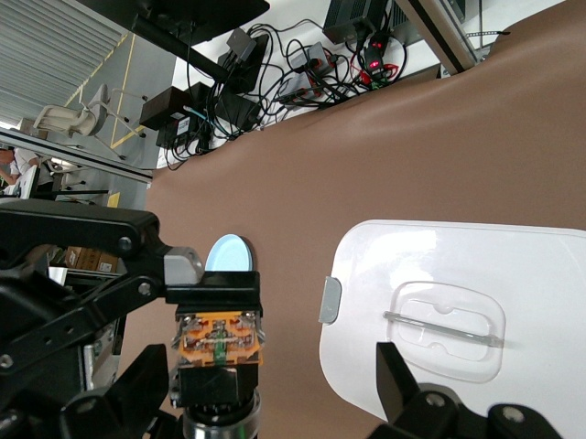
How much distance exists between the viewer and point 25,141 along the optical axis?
40.94 inches

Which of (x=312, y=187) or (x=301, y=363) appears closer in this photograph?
(x=301, y=363)

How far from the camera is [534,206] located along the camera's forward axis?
1.586 feet

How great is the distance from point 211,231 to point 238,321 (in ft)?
2.91

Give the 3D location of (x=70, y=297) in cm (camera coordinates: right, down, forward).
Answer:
(-9.0, 3.1, 14.0)

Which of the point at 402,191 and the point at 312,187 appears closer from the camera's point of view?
the point at 402,191

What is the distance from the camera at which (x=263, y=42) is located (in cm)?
103.7

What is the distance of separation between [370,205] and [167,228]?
0.78m

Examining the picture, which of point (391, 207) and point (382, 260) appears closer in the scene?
point (382, 260)

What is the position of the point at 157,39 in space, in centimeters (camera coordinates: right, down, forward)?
(-36.4, -48.2, 93.3)

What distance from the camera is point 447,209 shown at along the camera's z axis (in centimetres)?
56.3

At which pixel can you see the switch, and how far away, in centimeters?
(219, 350), 14.2 centimeters

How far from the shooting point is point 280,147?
34.35 inches

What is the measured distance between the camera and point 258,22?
1.10 m

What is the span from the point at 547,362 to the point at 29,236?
395 mm

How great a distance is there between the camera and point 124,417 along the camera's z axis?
112 millimetres

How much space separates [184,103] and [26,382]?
1.12m

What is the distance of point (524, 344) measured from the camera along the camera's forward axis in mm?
332
